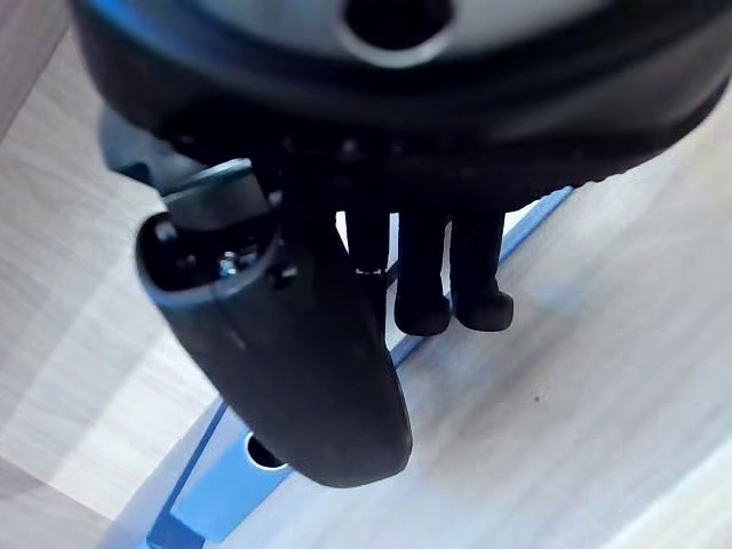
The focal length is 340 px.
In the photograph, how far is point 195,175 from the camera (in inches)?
1.86

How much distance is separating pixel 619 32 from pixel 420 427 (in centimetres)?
14.5

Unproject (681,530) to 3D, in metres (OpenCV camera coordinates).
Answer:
(0.060, 0.049, 0.065)

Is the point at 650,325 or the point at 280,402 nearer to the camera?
the point at 280,402

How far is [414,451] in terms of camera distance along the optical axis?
14.3 centimetres

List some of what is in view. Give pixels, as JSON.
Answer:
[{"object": "blue folder", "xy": [205, 492]}]

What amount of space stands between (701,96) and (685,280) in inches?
2.82

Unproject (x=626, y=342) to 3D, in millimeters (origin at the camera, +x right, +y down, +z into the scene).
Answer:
(74, 19, 101)

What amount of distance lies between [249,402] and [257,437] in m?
0.012

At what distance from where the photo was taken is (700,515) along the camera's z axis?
0.211 ft

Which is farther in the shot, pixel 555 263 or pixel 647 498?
pixel 555 263

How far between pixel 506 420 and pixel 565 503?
0.107 ft

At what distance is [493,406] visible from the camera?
0.126m

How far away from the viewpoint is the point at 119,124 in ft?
0.155

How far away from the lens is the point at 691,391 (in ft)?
0.261

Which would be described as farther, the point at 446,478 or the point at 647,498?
the point at 446,478

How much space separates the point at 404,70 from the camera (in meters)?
0.041

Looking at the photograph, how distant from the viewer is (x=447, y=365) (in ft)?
0.544
